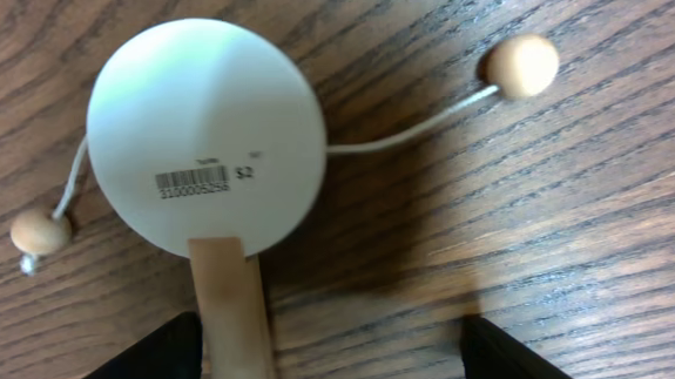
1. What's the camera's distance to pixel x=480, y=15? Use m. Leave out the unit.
0.075
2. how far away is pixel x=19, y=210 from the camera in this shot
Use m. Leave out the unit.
0.100
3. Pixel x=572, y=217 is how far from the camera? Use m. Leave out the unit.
0.085
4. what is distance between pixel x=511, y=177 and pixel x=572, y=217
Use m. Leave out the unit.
0.017
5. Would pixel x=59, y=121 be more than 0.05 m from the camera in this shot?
yes
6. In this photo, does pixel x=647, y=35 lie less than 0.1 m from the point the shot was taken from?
yes
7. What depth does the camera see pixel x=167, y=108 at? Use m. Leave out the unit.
0.075
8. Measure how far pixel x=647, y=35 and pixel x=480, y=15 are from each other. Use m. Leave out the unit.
0.032
